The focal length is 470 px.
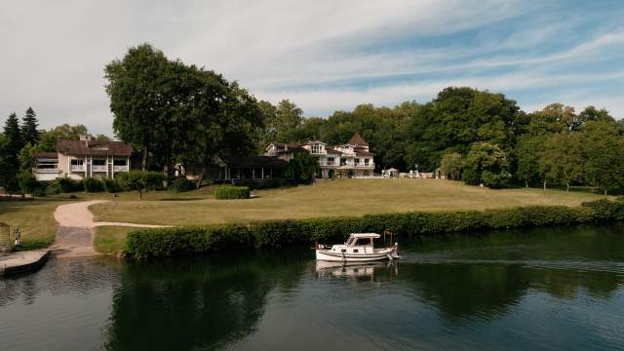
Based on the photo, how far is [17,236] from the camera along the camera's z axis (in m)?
41.4

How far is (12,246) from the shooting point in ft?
133

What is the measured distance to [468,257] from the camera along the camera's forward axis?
137 feet

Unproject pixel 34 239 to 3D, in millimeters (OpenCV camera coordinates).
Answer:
(-25445, 5858, 43375)

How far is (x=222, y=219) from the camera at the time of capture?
51688 mm

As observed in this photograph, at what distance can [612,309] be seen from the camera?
93.0 feet

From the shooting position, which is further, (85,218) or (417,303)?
(85,218)

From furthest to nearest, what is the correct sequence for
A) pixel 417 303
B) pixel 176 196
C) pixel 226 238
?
pixel 176 196, pixel 226 238, pixel 417 303

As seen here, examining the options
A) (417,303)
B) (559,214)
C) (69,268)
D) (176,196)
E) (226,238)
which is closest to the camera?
(417,303)

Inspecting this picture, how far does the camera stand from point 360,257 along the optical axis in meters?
40.8

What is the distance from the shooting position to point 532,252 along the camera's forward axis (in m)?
44.5

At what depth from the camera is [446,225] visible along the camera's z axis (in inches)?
2237

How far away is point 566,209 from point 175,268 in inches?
2097

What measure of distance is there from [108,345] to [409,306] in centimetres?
1687

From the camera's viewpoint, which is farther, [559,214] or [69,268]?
[559,214]

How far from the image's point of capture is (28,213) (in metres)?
54.5

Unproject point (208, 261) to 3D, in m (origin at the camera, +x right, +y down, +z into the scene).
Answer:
(-8.95, 7.44, 40.75)

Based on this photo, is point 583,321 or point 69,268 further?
point 69,268

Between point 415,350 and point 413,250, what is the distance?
24106 mm

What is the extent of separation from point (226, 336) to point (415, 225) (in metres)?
35.2

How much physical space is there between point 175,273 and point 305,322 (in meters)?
14.9

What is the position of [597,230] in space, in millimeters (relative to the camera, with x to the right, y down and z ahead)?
(35980, 6950, 59656)

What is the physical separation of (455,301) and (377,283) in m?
6.34
